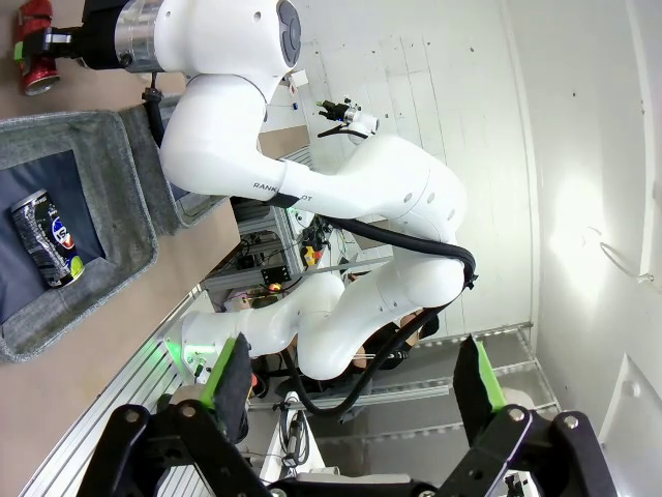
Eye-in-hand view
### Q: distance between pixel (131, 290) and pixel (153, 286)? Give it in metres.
About 0.057 m.

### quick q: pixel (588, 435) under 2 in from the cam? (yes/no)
No.

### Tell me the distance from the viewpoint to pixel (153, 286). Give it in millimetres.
About 581 mm.

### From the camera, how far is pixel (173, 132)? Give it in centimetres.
About 33.7 cm.

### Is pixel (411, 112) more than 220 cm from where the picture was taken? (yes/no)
Yes.

